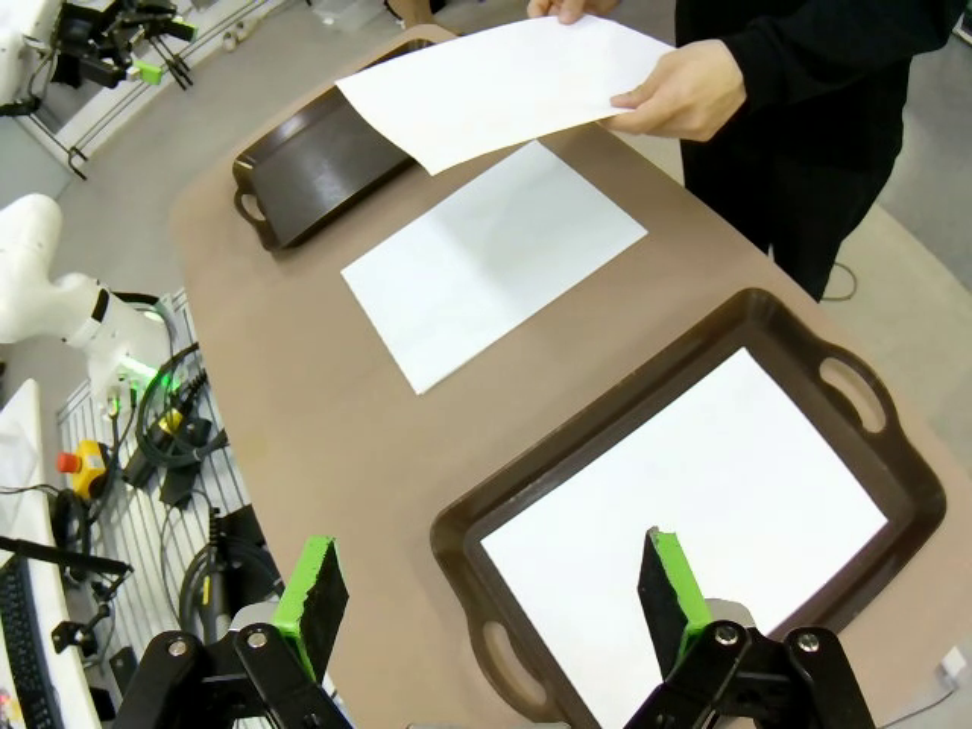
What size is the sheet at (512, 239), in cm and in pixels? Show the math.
Physical size ≈ 29.6 cm
Endpoints: (380, 333), (590, 184)
Size in pixels = √((590 - 380)² + (333 - 184)²) = 257 px
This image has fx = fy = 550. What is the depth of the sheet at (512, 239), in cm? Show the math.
Distance = focal length × physical size / size in pixels = 550 × 29.6 / 257 = 63.3 cm
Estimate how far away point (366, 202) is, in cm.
69.3
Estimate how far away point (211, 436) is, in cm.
77.7
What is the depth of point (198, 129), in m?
2.625
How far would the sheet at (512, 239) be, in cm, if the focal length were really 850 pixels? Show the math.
Distance = focal length × physical size / size in pixels = 850 × 29.6 / 257 = 97.9 cm
